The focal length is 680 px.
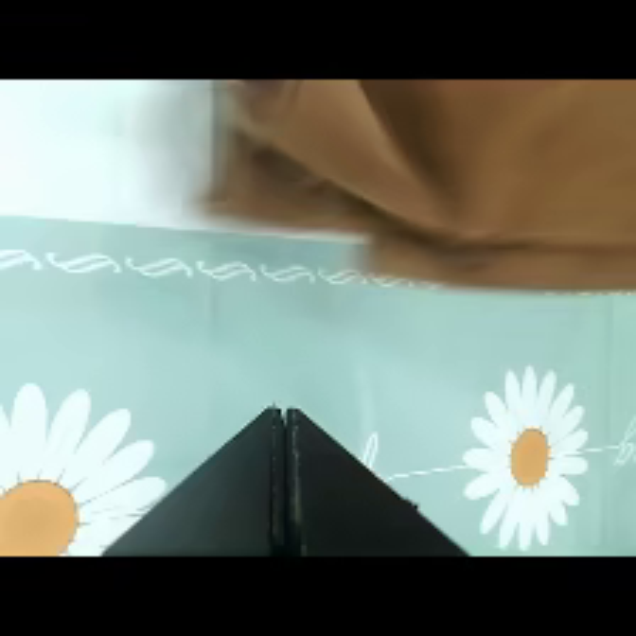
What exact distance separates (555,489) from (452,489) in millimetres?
96

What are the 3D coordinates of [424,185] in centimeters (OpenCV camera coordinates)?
(7.6, -8.6, 40.8)

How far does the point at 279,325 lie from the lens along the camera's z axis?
0.358 m

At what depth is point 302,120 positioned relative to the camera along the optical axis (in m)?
0.363

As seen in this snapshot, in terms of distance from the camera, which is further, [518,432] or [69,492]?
[518,432]

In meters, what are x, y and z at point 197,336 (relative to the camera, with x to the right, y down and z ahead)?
(-0.049, 0.004, 0.335)

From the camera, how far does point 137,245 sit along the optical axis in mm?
319

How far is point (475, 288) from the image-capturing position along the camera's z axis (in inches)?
17.00

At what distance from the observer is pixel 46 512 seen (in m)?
0.297

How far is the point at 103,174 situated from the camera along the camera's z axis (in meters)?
0.311

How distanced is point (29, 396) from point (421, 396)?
22.2cm

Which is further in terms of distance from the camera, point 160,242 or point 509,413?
point 509,413

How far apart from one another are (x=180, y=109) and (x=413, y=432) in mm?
223

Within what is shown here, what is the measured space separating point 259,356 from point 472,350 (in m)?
0.151

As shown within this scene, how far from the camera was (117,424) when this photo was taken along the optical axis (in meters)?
0.314

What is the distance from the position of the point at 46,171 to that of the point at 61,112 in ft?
0.091

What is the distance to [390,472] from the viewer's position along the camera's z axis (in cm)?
39.6

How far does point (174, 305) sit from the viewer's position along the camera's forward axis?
32.9 centimetres

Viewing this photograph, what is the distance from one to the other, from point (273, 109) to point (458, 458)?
23.5cm

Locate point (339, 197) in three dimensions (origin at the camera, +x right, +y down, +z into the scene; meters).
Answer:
(0.024, -0.073, 0.378)

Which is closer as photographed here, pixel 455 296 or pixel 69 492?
pixel 69 492
